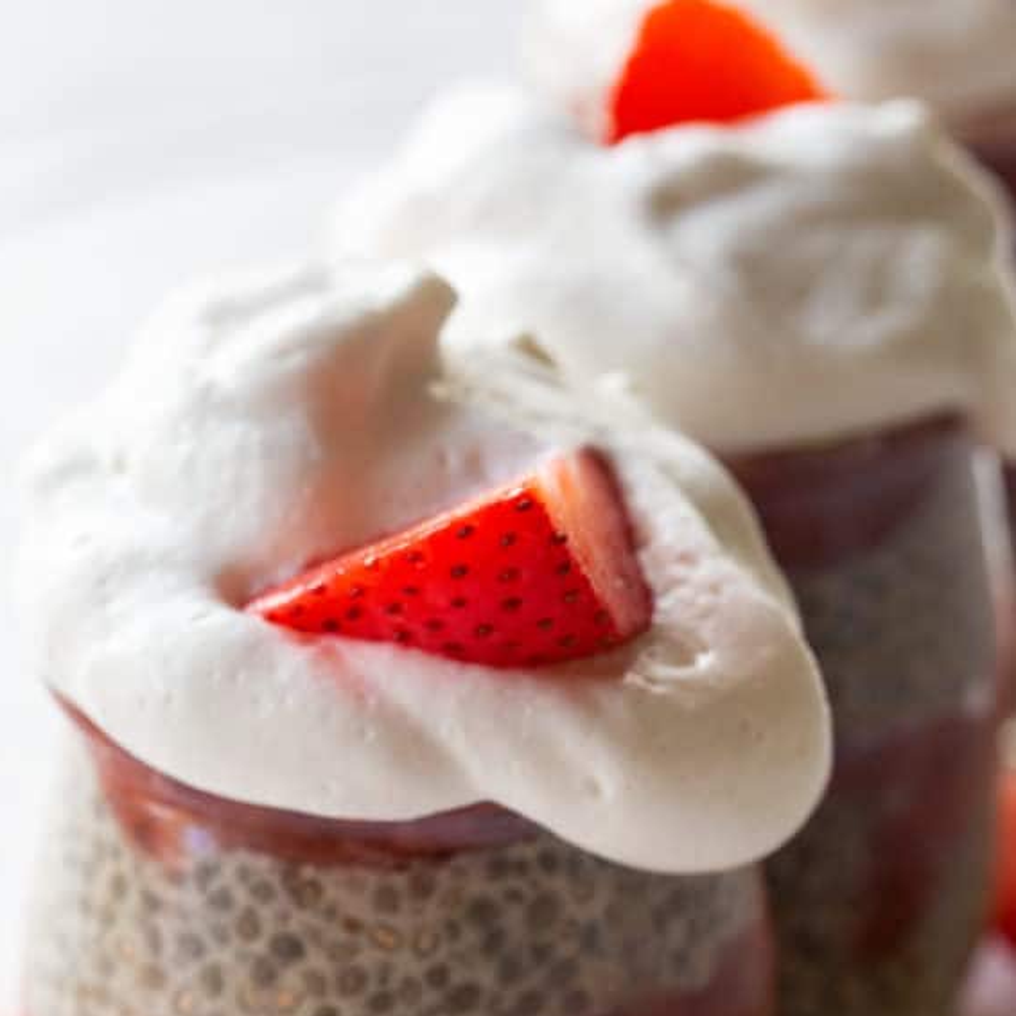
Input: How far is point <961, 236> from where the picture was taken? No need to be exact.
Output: 18 inches.
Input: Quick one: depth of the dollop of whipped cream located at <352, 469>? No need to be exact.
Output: 16 inches.
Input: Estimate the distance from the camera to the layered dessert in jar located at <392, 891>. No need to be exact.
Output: 16 inches.
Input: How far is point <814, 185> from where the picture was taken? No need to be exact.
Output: 18 inches.
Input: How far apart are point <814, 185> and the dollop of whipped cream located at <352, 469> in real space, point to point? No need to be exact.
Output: 3 inches.
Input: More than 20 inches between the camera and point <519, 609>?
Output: No.
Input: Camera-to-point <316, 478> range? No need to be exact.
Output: 16 inches.
